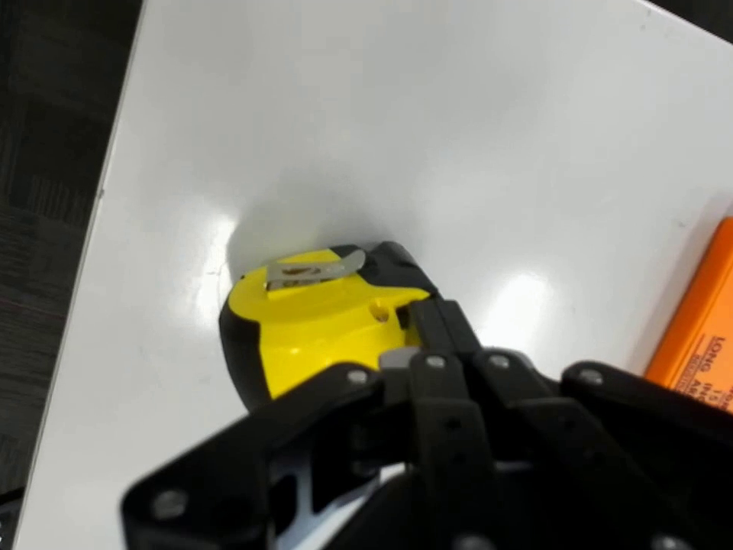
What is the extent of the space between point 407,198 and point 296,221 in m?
0.048

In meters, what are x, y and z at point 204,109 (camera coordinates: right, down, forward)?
(-0.062, -0.063, 0.211)

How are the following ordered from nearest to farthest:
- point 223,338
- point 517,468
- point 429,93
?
point 517,468, point 223,338, point 429,93

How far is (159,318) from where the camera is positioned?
0.239 m

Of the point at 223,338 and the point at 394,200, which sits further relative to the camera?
the point at 394,200

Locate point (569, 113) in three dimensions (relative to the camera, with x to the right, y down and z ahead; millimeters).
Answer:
(85, -68, 242)

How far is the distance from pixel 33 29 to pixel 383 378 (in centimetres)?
127.5

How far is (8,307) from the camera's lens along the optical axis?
1293mm

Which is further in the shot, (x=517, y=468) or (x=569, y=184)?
(x=569, y=184)

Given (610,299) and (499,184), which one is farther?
(610,299)

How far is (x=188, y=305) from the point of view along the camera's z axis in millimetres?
240

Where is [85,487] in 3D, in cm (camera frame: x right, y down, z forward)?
(-13.7, 10.3, 26.4)

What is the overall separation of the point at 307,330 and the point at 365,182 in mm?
82

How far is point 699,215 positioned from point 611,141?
63 millimetres

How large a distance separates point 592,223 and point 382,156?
0.105 meters

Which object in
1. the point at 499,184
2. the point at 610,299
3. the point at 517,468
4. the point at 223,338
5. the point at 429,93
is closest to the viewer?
the point at 517,468

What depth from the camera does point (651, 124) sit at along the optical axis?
251 mm

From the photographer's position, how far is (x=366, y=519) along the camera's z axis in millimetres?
86

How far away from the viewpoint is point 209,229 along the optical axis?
0.229m

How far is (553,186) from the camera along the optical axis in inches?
9.97

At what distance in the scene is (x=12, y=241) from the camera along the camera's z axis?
4.054 ft

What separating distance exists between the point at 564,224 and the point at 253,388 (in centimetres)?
16.1

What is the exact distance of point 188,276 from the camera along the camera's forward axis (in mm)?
235
